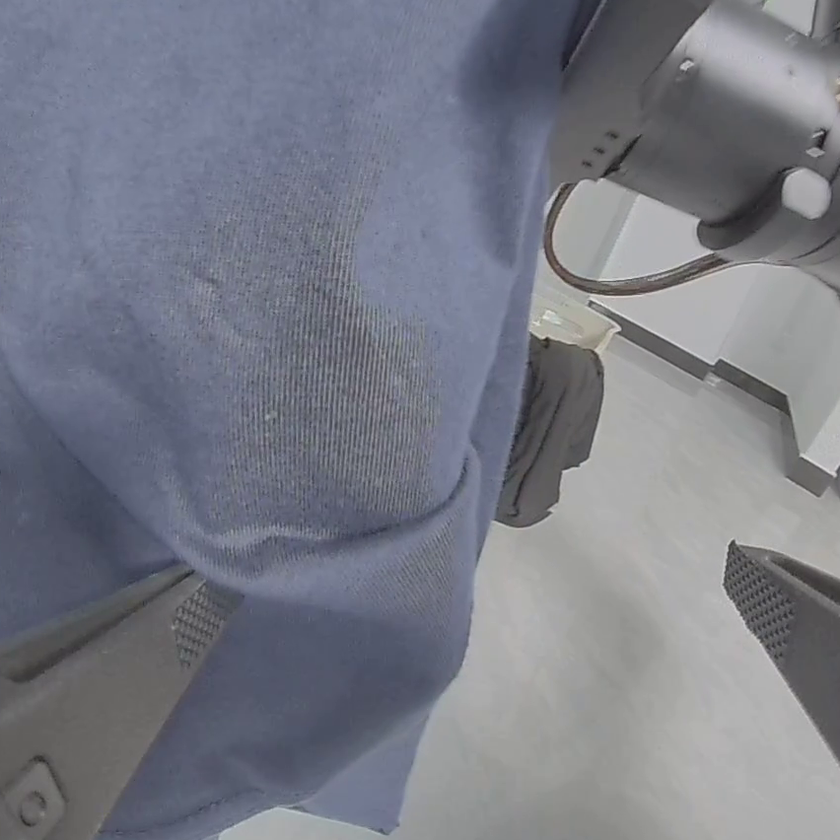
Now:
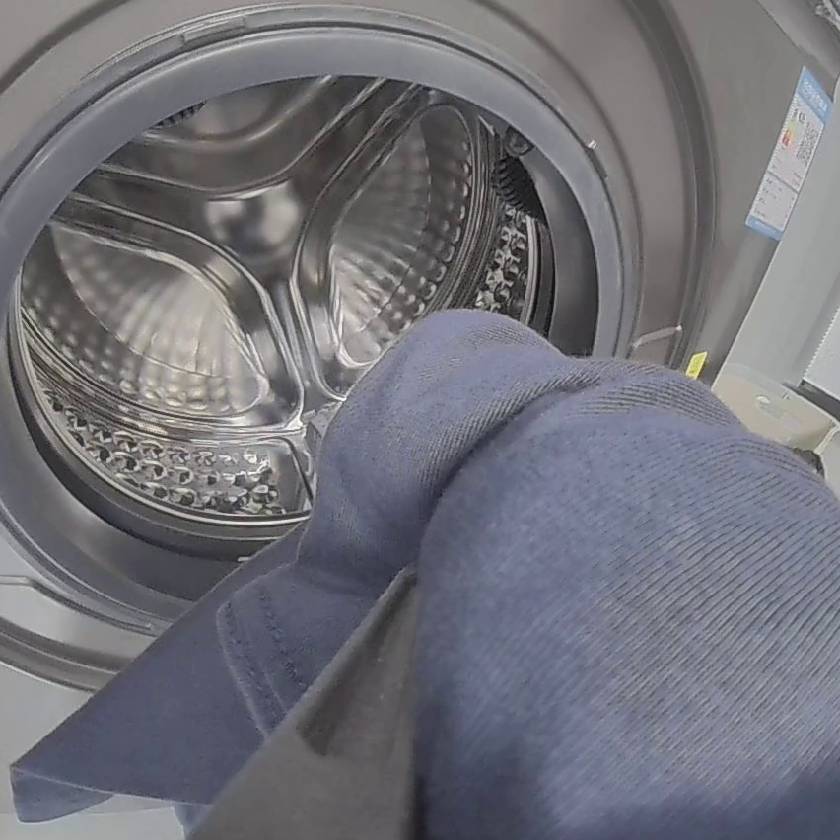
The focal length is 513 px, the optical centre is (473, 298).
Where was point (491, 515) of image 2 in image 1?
moved
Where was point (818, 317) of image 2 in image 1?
[603, 240]
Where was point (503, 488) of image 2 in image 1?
moved
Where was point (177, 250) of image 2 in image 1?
out of view
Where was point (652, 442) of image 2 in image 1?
moved
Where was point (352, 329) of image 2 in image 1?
hidden
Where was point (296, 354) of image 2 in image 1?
out of view
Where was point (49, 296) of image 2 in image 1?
out of view
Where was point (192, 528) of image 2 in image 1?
out of view
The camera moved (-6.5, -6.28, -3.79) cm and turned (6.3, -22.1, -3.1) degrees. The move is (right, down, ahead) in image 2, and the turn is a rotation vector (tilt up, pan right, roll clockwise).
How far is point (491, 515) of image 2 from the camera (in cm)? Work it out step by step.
Same point in image 1: it moved, so can't triangulate
Depth ≈ 7.0 cm
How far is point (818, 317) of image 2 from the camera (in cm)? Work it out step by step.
Same point in image 1: (603, 240)
Lens distortion: too large to triangulate
Depth ≈ 202.6 cm
